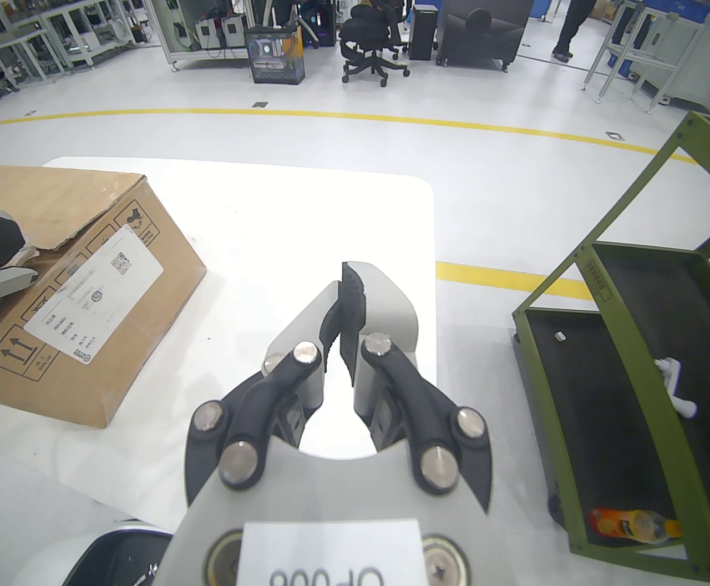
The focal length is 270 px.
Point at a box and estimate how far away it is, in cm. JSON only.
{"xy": [94, 265], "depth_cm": 25.1}
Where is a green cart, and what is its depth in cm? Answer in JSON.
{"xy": [610, 311], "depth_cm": 54.5}
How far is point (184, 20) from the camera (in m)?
2.63
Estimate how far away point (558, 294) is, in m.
1.10
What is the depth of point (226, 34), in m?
2.66
